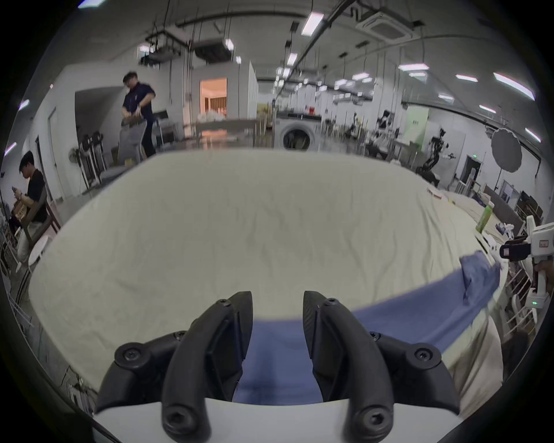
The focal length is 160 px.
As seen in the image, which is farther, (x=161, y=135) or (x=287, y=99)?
(x=287, y=99)

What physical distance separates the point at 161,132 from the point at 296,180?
19.070 feet

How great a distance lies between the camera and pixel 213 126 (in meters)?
1.633

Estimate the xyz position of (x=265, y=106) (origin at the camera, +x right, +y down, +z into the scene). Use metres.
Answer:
(-0.552, -5.097, 6.086)

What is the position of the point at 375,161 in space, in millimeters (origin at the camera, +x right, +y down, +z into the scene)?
(722, -442, 1016)

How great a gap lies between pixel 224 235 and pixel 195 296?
14.0cm

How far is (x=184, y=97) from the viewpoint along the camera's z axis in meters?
4.233

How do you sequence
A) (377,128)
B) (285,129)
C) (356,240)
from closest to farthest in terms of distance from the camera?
(356,240)
(285,129)
(377,128)

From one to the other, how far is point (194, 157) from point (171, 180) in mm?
325

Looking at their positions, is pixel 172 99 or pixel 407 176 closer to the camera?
pixel 407 176

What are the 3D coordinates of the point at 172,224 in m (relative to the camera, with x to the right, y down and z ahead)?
(-0.242, 0.006, 0.330)

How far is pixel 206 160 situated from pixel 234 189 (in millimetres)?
401

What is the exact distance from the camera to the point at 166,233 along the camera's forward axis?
11.97 inches

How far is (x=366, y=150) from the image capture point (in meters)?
4.207

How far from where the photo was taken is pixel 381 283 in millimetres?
249

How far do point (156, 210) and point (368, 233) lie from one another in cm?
55.3

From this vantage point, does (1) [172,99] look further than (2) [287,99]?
No

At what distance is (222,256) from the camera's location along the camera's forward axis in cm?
27.6

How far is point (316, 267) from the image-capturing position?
277 mm

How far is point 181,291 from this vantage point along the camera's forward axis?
21.1cm

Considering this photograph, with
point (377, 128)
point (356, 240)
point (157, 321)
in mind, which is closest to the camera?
point (157, 321)

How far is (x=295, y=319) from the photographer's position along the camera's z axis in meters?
0.203

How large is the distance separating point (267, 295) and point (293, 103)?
7887 millimetres
